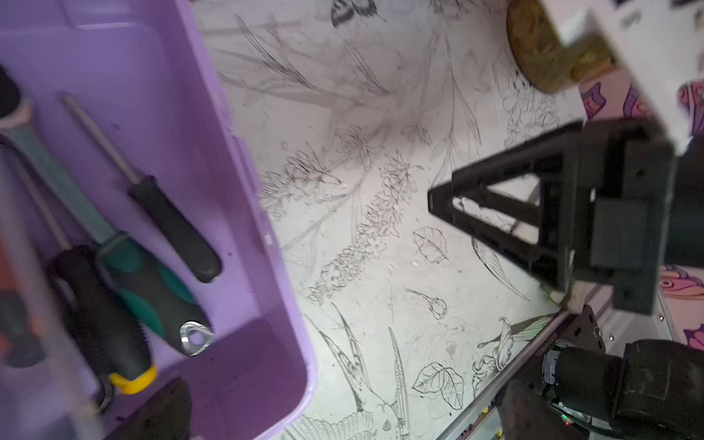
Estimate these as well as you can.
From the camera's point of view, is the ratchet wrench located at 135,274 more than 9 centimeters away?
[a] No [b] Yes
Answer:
b
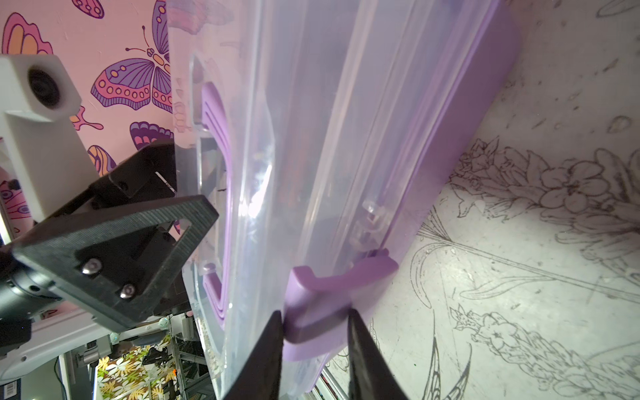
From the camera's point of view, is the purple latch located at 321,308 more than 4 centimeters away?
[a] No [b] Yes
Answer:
b
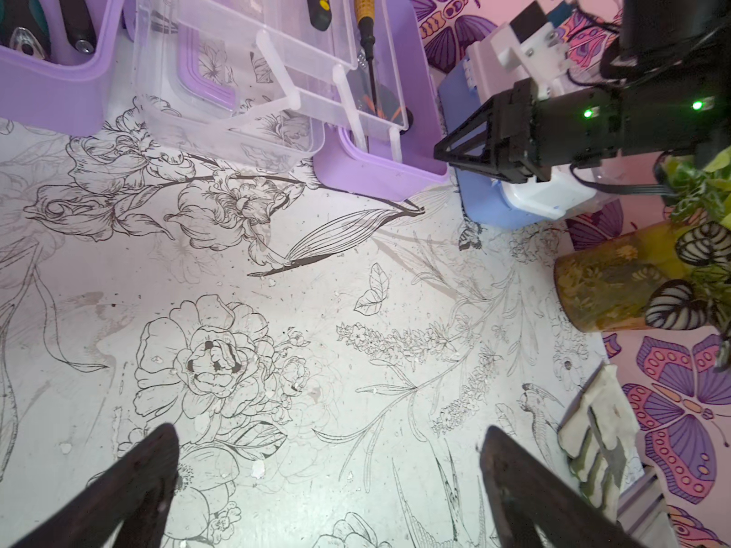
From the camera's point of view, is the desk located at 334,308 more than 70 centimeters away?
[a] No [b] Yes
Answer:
a
